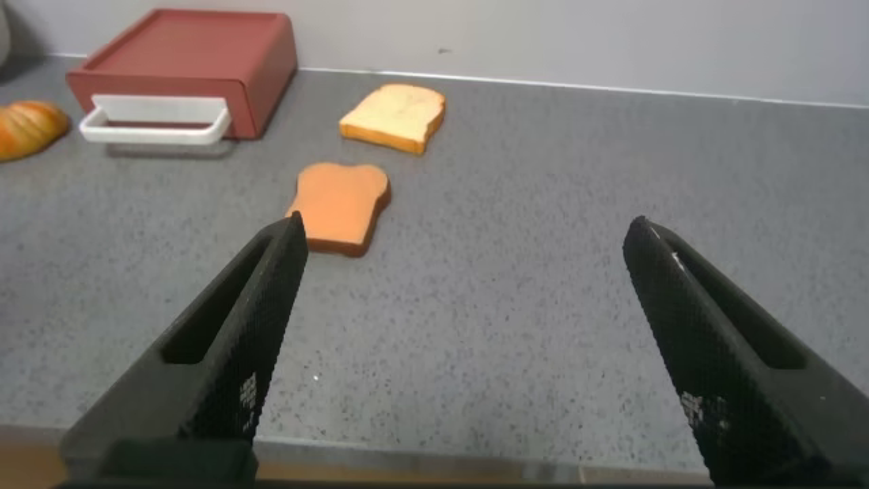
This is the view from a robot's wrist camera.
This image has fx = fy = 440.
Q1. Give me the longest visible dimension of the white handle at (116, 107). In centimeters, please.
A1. Best guess, 15.5 cm.

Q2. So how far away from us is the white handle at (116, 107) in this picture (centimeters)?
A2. I'd say 49.8 cm.

